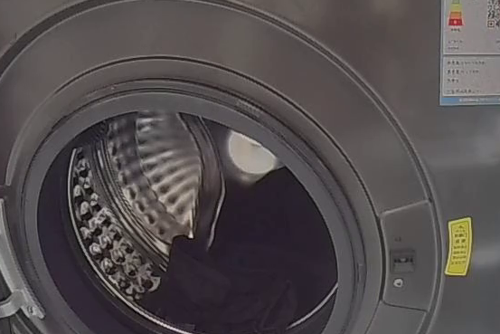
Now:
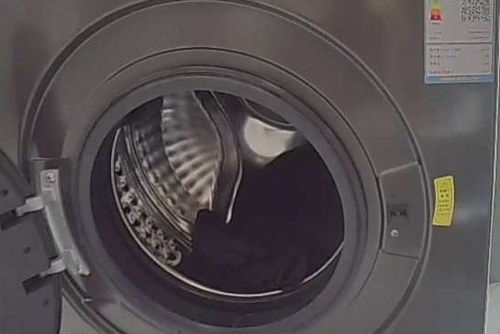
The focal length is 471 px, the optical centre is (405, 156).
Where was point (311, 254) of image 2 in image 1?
[302, 291]
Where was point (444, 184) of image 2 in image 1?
[460, 226]
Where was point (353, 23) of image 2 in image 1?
[351, 27]
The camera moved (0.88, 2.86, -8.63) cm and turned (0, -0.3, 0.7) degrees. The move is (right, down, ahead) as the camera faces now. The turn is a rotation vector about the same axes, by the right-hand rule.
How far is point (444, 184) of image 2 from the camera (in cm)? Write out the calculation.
In image 1: (460, 226)
Lens distortion: small
Corrected for the turn = (460, 226) rotated by (0, 0.3, -0.7) degrees = (463, 225)
Disparity in y = 225 - 184 = 41 px
Pixels from centre = 225 - 156 = 69 px
Depth = (focal length * move down - pixels from centre * move ahead) / disparity = (471 * 2.86 - 69 * (-8.63)) / 41 = (1347.06 - (-595.47)) / 41 = 1942.53 / 41 = 47.4 cm
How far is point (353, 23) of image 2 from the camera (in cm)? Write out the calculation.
In image 1: (351, 27)
Lens distortion: small
Corrected for the turn = (351, 27) rotated by (0, 0.3, -0.7) degrees = (352, 28)
Disparity in y = 28 - 23 = 5 px, too small to triangulate
Depth ~ 40.8 cm
